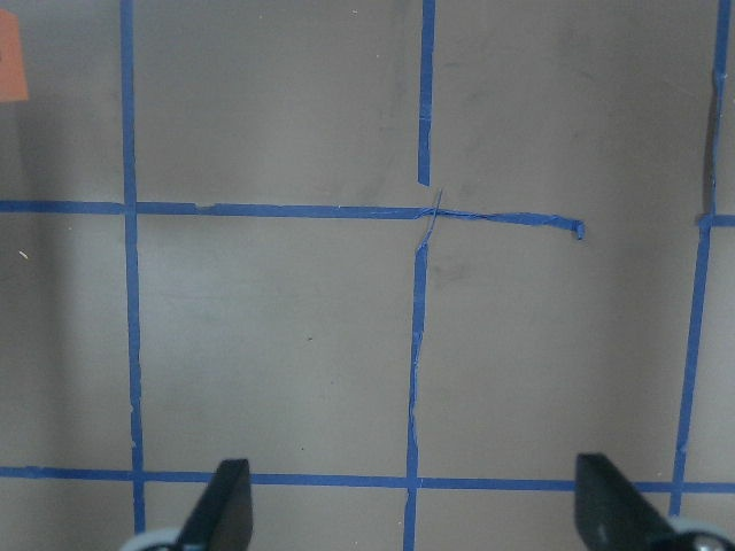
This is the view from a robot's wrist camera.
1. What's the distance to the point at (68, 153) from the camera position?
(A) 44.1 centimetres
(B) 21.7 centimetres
(A) 44.1 centimetres
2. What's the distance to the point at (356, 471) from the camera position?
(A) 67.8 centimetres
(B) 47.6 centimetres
(B) 47.6 centimetres
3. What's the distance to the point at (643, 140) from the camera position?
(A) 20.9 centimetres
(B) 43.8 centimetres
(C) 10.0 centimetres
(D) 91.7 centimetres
(B) 43.8 centimetres
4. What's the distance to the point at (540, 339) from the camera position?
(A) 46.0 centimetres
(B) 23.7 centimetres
(A) 46.0 centimetres
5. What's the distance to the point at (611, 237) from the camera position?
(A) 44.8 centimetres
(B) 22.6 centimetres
(A) 44.8 centimetres
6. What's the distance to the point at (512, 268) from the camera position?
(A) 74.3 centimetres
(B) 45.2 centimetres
(B) 45.2 centimetres
